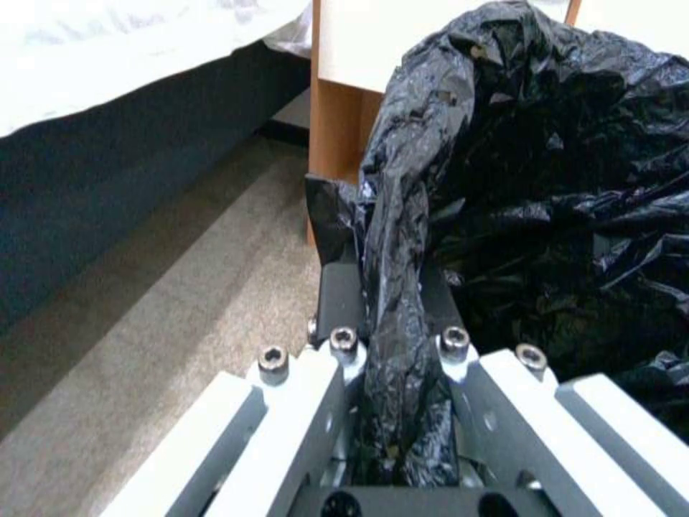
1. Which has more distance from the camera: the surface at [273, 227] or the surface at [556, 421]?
surface at [273, 227]
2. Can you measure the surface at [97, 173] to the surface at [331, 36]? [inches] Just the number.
14.9
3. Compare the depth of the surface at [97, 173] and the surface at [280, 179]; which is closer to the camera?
surface at [97, 173]
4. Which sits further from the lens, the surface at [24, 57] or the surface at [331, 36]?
surface at [331, 36]
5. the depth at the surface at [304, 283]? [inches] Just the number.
27.6
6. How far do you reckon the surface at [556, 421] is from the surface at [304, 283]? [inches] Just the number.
25.5
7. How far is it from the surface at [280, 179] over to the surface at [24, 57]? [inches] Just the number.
28.6
